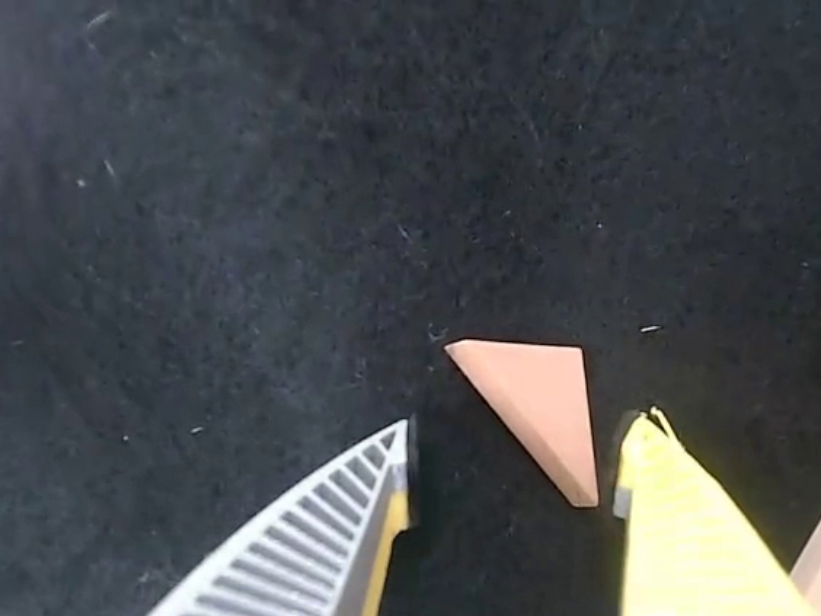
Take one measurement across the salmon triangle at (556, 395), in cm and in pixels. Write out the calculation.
Actual size ~ 2.3 cm
Endpoints: (513, 432), (584, 373)
Apparent size = sqrt((584 - 513)**2 + (432 - 373)**2) = 92 px
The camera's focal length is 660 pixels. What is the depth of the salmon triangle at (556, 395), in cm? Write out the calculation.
Distance = focal length * actual size / apparent size = 660 * 2.3 / 92 = 16.5 cm
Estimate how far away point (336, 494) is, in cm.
11.1
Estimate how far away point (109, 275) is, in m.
0.165
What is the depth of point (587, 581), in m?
0.164
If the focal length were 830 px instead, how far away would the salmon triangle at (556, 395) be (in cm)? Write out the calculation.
Distance = focal length * actual size / apparent size = 830 * 2.3 / 92 = 20.7 cm
